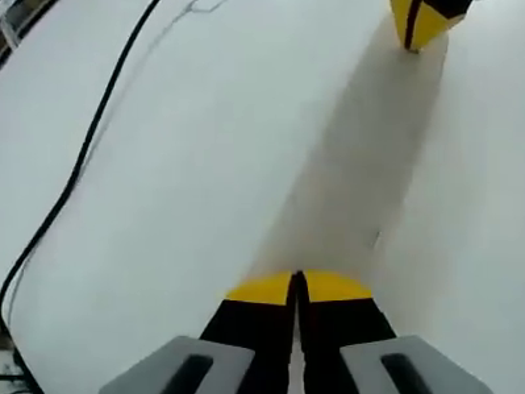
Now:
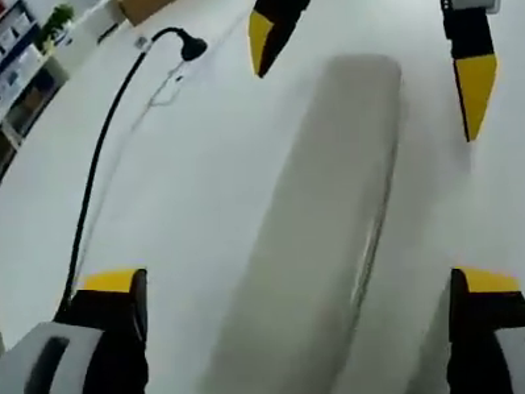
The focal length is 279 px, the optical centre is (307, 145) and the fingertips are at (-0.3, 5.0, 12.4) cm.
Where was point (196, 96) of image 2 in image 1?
[237, 12]
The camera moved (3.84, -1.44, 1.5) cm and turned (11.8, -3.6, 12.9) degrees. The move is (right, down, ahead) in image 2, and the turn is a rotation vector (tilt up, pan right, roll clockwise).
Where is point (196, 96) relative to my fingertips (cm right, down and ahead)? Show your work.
Match in image 1: (237, 12)
Lens distortion: large, but it has little effect on this depth
Without the rotation = (237, 12) rotated by (-11.8, 3.6, -12.9) degrees = (240, 93)
Disparity in x = 240 − 196 = 44 px
Pixels from centre = 240 − 307 = -67 px
Depth = (focal length × move right − pixels from centre × move ahead) / disparity = (279 × 3.84 − (-67) × 1.5) / 44 = (1071.36 − (-100.5)) / 44 = 1171.86 / 44 = 26.6 cm
Right of the camera ≈ -11.3 cm
Down from the camera ≈ -4.9 cm
Offset = (right, down, depth) − fingertips = (-11.3, -4.9, 26.6) − (-0.3, 5.0, 12.4) = (-11.0, -9.9, 14.2) cm
Between the fingers? no
